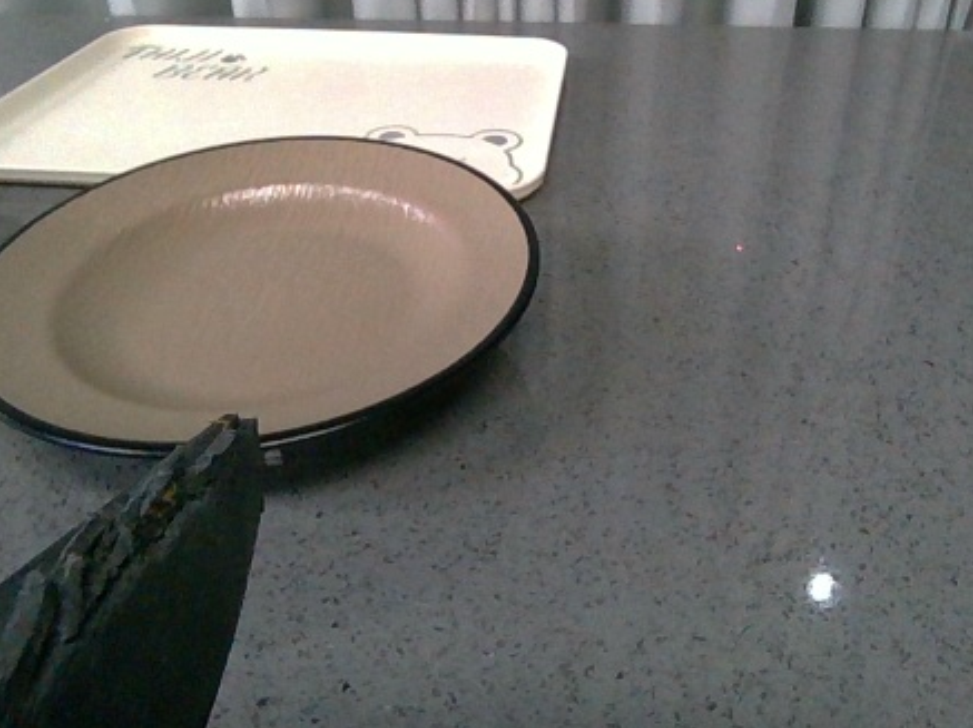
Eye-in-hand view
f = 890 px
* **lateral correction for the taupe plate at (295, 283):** Left.
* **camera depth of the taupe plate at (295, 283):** 15.3 inches.
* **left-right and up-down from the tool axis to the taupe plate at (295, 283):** Left by 4.4 inches, down by 5.5 inches.
